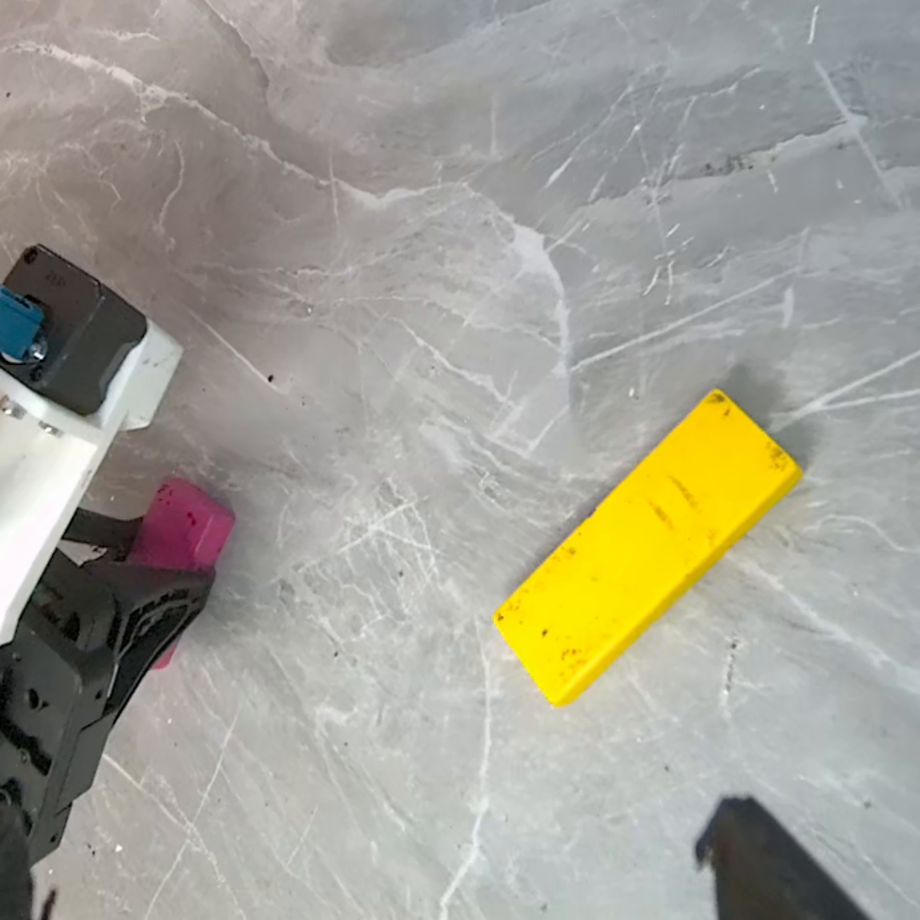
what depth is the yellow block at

Around 9.7 in.

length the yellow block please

Around 3.5 in.

